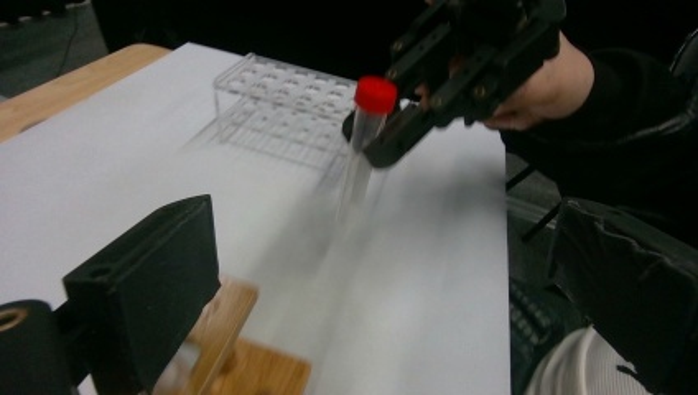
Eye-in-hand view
Question: Tell me which of the spot at pixel (624, 302) and the spot at pixel (382, 303) sits nearer to the lens. Reply in plain English.
Answer: The spot at pixel (624, 302) is nearer.

Question: How much distance lies between the spot at pixel (642, 61) and the spot at pixel (471, 351), point to point? Answer in inches. Reply in plain English.
Answer: Looks like 9.6 inches.

Question: The spot at pixel (471, 351) is how far from the camera? Answer in inches. Reply in plain English.
Answer: Roughly 10.2 inches.

Question: Can you tell me whether the spot at pixel (654, 308) or the spot at pixel (642, 61) is closer to the camera? Reply in plain English.
Answer: Looks like the spot at pixel (654, 308).

Question: From the camera, how far is the spot at pixel (139, 269)? Answer in inches. Reply in plain English.
Answer: Roughly 2.3 inches.

Question: From the camera, how far is the spot at pixel (300, 362)? Answer in inches. Reply in plain English.
Answer: Somewhere near 8.8 inches.

